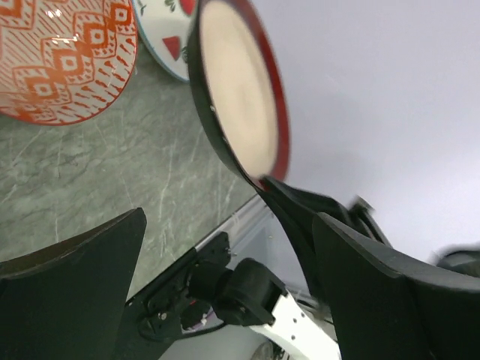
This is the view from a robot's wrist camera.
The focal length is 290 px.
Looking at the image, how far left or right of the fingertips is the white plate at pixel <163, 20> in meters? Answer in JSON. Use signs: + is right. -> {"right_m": -0.094}
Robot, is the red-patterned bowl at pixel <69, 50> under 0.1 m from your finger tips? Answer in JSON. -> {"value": false}
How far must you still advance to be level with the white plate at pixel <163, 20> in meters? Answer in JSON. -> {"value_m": 0.313}
